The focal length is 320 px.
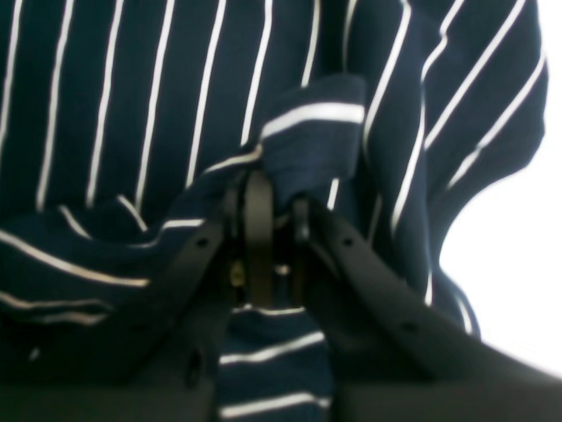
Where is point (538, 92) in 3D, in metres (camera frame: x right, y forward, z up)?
(0.140, 0.176, 0.064)

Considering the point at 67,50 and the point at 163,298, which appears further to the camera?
the point at 67,50

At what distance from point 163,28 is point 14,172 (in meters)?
0.116

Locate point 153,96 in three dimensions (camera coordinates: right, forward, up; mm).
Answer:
(-70, 174, 63)

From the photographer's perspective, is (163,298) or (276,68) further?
(276,68)

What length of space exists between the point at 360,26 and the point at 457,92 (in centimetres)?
6.5

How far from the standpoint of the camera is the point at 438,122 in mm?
178

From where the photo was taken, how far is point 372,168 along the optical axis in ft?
0.500

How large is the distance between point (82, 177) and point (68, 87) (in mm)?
50

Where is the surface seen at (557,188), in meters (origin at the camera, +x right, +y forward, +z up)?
(0.159, 0.186, 0.013)

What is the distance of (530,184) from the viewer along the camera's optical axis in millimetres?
185

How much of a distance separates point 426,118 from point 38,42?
215mm

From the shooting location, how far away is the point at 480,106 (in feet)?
0.584

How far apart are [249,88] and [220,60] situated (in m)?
0.022

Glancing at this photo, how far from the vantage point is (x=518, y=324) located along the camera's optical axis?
0.190 meters

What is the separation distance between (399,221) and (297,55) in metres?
0.105

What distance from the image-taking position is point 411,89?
6.28 inches

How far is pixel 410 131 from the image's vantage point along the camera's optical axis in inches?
6.12

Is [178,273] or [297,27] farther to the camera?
[297,27]

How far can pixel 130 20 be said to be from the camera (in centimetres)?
17.1

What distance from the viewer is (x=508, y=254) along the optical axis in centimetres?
18.7
